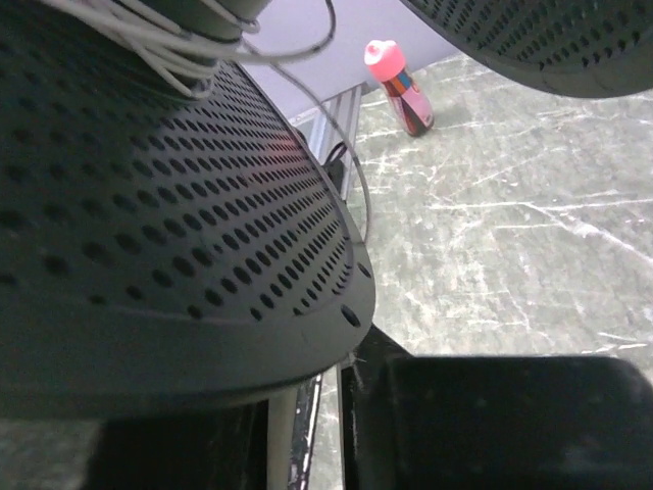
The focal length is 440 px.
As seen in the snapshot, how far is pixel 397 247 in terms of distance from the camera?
49.6 centimetres

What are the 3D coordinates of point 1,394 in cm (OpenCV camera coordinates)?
(-2.4, 1.1, 3.4)

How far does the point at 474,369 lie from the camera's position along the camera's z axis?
0.111 ft

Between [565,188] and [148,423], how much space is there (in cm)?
45.8

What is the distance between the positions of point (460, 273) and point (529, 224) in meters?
0.080

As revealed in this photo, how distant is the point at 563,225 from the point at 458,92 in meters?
0.287

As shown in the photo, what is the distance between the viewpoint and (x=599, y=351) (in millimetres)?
321

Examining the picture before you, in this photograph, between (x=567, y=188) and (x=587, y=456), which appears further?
(x=567, y=188)

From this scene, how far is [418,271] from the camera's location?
46.0 centimetres

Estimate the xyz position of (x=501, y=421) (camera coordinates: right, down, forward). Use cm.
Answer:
(1.2, 1.2, 3.1)

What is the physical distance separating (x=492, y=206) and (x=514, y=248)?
0.061 metres

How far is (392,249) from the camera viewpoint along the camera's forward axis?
0.498m

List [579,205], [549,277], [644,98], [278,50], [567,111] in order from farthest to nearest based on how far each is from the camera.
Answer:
1. [278,50]
2. [567,111]
3. [644,98]
4. [579,205]
5. [549,277]

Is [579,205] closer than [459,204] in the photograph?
Yes

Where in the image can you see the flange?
(100,204)

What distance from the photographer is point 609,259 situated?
0.356m

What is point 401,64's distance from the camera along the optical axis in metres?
0.534

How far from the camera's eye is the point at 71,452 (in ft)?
0.100
